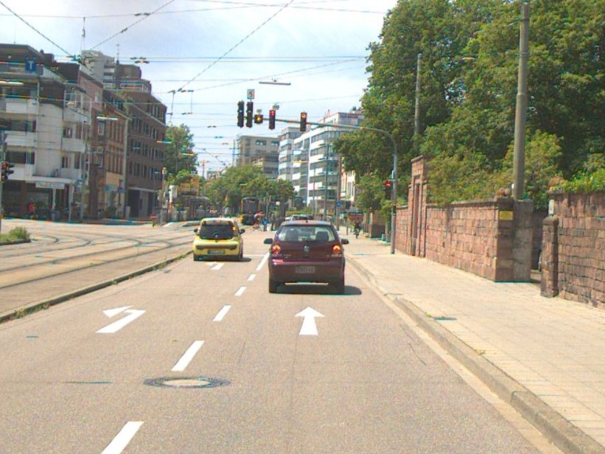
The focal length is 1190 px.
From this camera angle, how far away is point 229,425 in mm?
8655

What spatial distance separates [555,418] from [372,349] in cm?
542

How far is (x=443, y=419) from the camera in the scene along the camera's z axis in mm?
8928

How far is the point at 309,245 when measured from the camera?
2432 cm

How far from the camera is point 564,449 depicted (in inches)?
305

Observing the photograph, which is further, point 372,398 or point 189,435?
point 372,398

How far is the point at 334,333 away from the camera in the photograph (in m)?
15.6

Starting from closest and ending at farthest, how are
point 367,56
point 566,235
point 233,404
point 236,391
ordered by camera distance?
point 233,404 < point 236,391 < point 566,235 < point 367,56

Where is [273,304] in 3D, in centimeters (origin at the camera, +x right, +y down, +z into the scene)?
(-49, 128, 2052)

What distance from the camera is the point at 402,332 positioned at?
15.9m

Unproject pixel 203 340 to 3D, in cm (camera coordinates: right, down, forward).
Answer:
(-121, 133, 1469)

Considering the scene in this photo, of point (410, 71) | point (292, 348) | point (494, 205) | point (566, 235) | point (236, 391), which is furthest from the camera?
point (410, 71)

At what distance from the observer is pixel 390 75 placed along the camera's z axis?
6574 cm

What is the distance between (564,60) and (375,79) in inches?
692

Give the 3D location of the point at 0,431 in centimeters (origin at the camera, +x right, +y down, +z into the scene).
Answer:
(-206, 134, 823)

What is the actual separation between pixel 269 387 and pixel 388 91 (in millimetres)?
56075

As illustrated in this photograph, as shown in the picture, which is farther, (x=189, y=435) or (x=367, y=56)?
(x=367, y=56)

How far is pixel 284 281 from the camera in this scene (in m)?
24.7

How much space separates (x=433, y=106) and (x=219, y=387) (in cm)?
5275

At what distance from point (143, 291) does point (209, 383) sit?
13622 millimetres

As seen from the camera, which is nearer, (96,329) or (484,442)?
(484,442)

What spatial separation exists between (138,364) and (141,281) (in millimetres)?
16390

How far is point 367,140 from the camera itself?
63.8 metres
